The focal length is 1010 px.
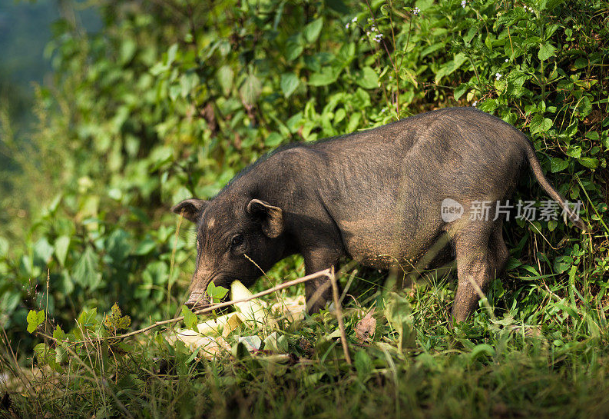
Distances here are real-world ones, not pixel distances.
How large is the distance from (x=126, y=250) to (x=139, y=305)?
47 cm

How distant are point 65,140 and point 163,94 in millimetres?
3187

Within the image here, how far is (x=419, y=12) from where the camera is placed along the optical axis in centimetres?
590

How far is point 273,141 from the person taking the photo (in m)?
7.41

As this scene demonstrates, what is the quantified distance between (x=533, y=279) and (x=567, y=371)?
1.34 m

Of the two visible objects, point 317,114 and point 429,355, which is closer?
point 429,355

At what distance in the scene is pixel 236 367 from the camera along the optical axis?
432 centimetres

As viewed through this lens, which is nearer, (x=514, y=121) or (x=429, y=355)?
(x=429, y=355)

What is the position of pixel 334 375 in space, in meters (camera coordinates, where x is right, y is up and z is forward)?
(0.12, -0.68, 4.15)

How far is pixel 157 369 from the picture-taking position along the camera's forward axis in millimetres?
4769

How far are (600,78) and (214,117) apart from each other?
12.3 ft

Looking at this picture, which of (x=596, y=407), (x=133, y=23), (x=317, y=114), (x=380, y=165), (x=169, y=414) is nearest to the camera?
(x=596, y=407)

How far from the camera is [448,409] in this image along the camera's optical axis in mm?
3322

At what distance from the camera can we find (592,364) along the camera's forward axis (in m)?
3.94

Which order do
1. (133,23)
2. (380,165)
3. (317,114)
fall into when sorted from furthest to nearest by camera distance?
(133,23) → (317,114) → (380,165)

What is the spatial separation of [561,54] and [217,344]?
237 cm

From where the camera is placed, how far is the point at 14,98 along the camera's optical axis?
1551cm

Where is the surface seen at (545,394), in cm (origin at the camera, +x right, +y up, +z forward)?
(83, -64, 348)

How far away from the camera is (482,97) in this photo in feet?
18.7

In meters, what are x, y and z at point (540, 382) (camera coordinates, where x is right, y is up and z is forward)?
(0.85, -0.62, 3.62)

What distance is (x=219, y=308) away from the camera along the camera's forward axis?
17.6 ft

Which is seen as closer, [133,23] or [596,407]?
[596,407]

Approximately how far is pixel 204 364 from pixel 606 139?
7.83ft
